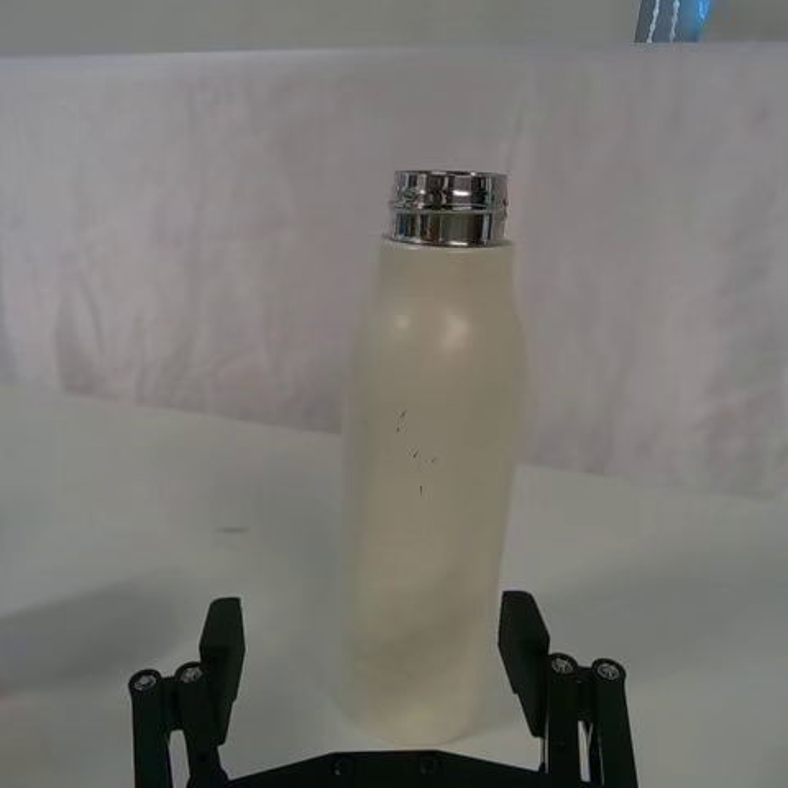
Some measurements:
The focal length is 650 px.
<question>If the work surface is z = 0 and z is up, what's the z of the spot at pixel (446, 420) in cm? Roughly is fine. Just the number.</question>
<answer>15</answer>
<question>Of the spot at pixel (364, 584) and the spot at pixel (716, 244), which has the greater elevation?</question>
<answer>spot at pixel (716, 244)</answer>
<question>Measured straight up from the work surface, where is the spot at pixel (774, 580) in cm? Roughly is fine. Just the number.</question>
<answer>0</answer>
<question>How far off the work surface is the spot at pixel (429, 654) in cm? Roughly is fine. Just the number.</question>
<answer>5</answer>
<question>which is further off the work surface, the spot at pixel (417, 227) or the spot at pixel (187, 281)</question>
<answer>spot at pixel (417, 227)</answer>
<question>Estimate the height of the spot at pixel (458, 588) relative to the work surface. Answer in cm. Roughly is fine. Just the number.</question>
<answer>8</answer>
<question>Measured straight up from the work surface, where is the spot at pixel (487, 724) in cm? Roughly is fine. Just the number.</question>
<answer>0</answer>
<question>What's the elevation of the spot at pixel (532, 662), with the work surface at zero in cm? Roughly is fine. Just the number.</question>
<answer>13</answer>
